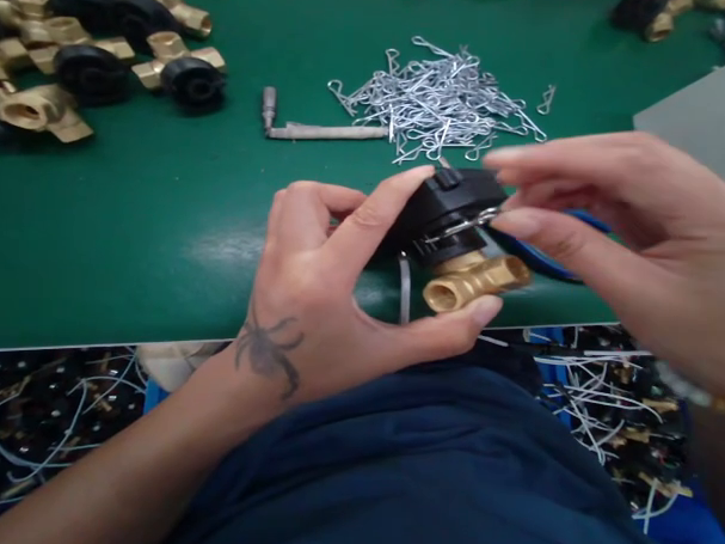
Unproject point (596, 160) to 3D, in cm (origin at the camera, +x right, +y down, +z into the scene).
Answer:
(7.1, -4.5, 10.8)

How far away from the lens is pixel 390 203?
0.14m

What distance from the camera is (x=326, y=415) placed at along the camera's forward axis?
24.8 cm

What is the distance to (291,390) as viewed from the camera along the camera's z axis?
164mm

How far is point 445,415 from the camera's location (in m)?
0.27

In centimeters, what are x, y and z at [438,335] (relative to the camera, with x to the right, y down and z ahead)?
(2.9, 3.0, 14.8)

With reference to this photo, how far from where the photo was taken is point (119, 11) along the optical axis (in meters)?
0.18

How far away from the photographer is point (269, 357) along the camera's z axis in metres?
0.16

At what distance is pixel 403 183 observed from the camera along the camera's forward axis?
0.15m

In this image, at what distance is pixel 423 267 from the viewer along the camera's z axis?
6.70 inches

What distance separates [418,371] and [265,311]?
17.8cm

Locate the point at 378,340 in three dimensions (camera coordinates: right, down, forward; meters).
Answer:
(0.006, 0.034, 0.153)

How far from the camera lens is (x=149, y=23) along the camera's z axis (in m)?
0.19
